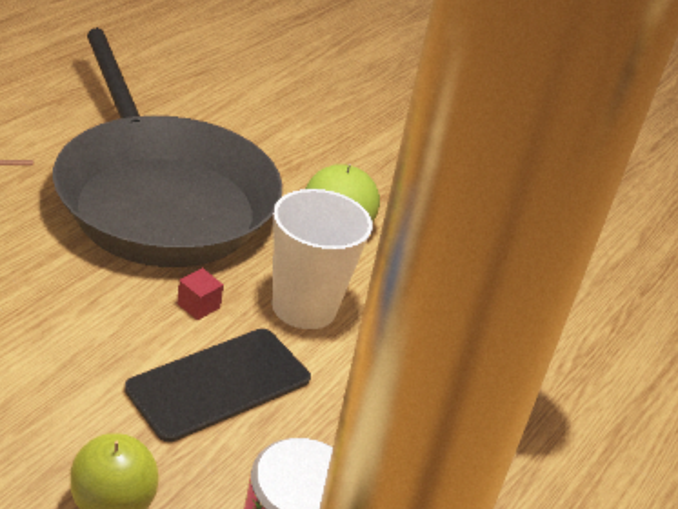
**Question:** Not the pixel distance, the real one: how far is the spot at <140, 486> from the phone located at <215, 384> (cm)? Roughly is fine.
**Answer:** 16 centimeters

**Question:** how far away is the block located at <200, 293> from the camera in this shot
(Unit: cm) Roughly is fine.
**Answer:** 91 centimeters

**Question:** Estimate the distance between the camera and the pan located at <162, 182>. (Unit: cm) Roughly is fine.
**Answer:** 108 centimeters

